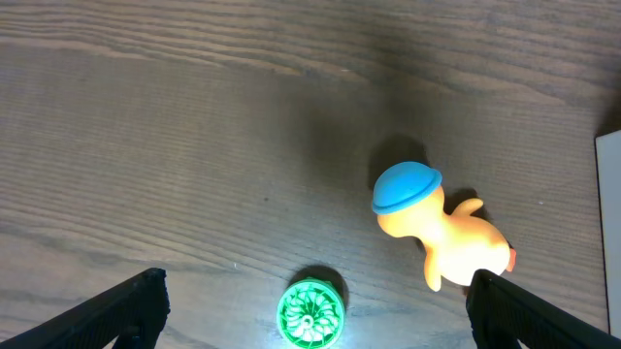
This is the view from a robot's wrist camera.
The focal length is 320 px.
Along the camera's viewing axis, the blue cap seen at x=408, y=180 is 21.3 cm out.
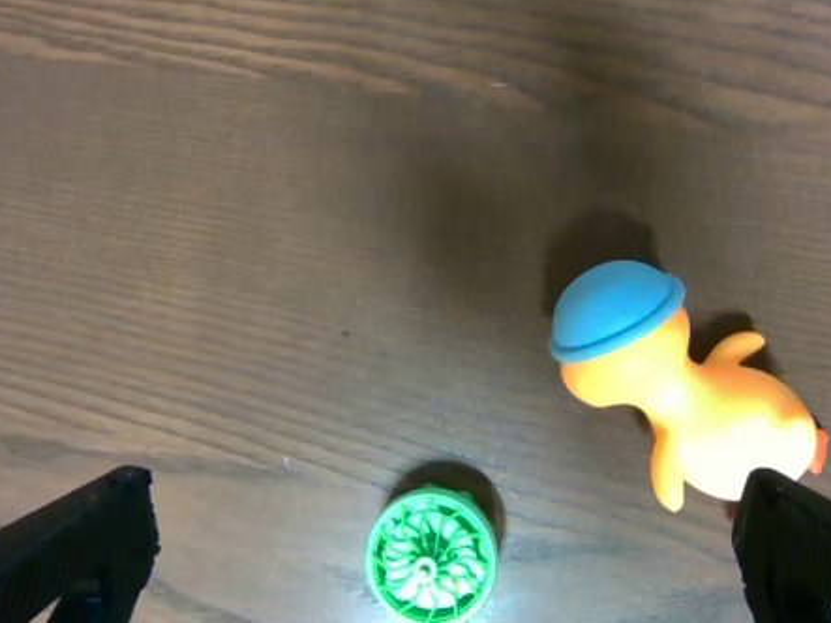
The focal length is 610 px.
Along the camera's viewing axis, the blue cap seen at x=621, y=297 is 21.4 cm out.
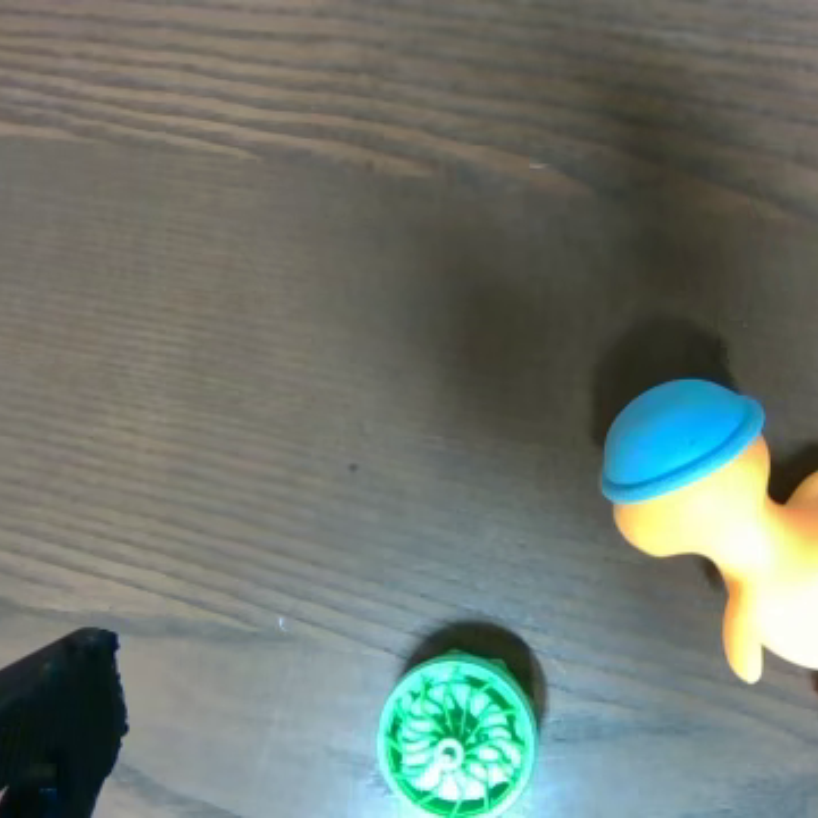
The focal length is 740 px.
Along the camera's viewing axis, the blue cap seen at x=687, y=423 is 21.4 cm out.
